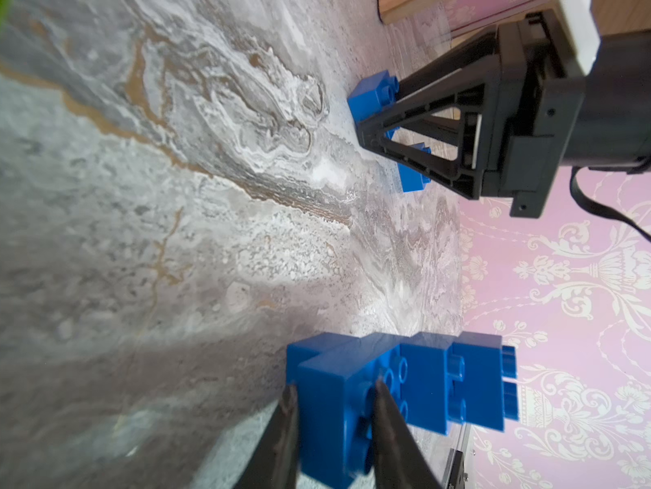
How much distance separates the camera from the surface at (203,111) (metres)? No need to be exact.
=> about 0.09 m
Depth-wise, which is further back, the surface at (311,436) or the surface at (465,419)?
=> the surface at (465,419)
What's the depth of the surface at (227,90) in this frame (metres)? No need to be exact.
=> about 0.10 m
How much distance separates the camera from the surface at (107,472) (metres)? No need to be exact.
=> about 0.07 m
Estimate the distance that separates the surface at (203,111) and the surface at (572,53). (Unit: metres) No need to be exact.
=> about 0.16 m
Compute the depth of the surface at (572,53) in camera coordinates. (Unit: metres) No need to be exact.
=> about 0.12 m
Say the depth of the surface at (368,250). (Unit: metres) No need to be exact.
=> about 0.19 m
